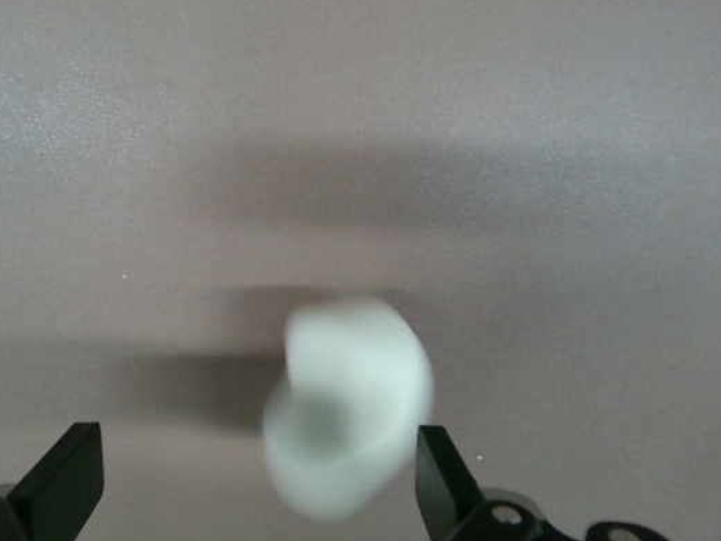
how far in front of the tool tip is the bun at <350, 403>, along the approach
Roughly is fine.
Roughly 5cm.
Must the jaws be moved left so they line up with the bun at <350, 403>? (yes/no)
No.
